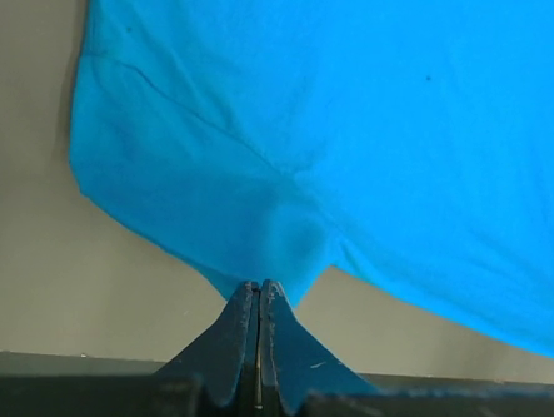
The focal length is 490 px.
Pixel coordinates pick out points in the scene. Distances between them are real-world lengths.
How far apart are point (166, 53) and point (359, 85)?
0.460 ft

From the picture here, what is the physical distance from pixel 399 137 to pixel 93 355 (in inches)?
10.13

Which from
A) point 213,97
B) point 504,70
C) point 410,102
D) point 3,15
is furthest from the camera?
point 504,70

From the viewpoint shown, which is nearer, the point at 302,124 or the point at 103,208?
the point at 103,208

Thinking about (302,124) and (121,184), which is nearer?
(121,184)

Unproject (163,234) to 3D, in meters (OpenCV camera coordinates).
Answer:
(-0.060, 0.014, 0.254)

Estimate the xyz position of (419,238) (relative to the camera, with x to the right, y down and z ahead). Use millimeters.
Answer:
(115, 25, 400)

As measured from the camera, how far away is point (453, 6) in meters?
0.38

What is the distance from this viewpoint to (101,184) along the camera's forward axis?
9.43 inches

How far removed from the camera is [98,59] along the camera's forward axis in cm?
23.1

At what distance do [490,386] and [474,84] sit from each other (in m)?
0.37

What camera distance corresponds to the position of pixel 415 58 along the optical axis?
36.5 centimetres

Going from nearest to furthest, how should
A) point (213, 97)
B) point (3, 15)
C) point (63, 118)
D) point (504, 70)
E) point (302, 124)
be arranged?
point (3, 15) < point (63, 118) < point (213, 97) < point (302, 124) < point (504, 70)

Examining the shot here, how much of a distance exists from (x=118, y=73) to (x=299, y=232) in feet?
0.44

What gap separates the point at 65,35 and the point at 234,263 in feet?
0.46

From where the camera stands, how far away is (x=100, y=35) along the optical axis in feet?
0.76

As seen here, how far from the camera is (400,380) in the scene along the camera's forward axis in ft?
1.53

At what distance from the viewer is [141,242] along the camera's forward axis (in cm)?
27.1

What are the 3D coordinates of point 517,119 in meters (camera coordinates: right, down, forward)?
(0.225, -0.083, 0.468)

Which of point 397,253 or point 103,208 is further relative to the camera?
point 397,253

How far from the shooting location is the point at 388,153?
364 mm

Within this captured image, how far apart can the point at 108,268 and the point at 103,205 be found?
0.04m

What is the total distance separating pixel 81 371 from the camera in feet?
0.87
